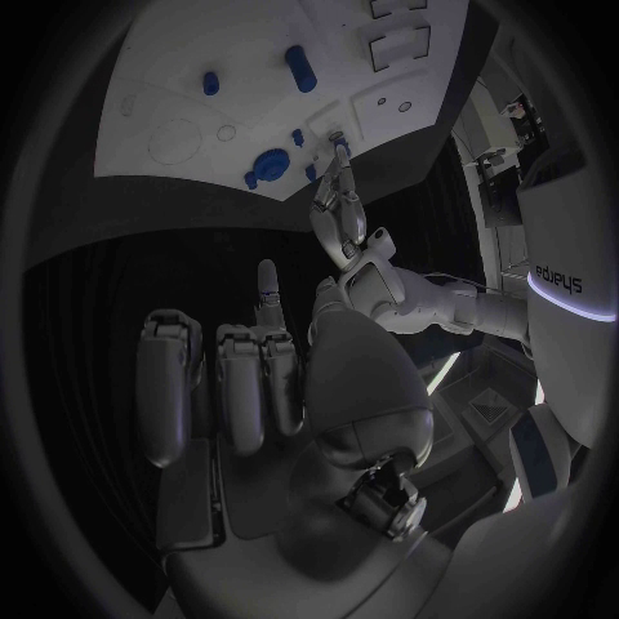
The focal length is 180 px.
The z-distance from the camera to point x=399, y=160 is 0.361 meters.
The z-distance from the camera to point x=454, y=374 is 1.840 meters.
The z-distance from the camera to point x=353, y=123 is 0.203 meters.
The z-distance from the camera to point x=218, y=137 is 0.154 meters.
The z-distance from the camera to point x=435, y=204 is 1.073 meters.
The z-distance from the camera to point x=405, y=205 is 1.149 meters.
